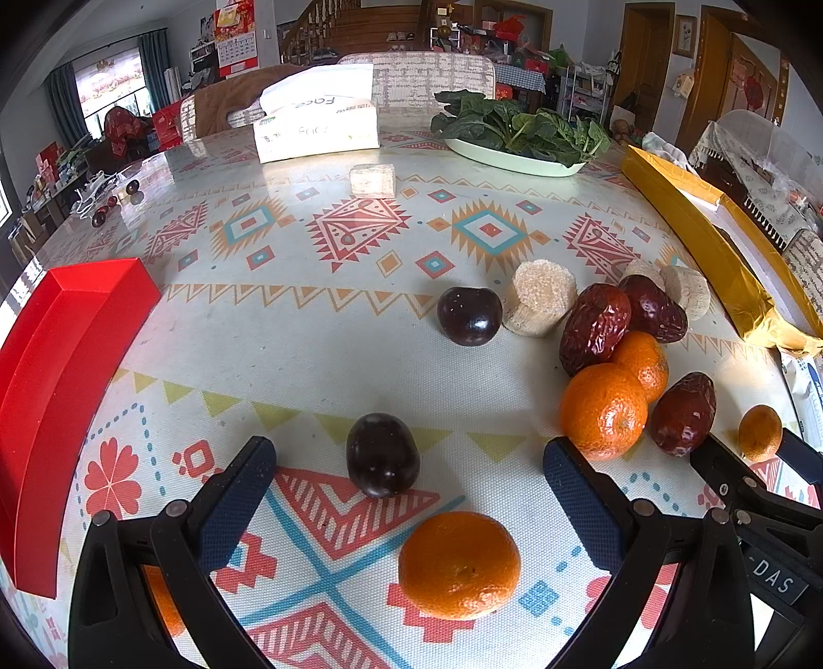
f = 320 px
### If a vertical line swept across the image from left to right, which would it hit last: the mandarin at pixel (638, 351) or the tangerine at pixel (458, 565)?
The mandarin.

### Is a small cleared corner of the counter enough for the tissue box at pixel (329, 124) if it's enough for the dark plum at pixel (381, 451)?
No.

### Would making a life-size cutout of the dark plum as large as the tissue box at pixel (329, 124) really is require scaling it down?
No.

### Working leftmost-first in the camera view, which should be grasped before the other, the mandarin at pixel (638, 351) or the dark plum?
The dark plum.

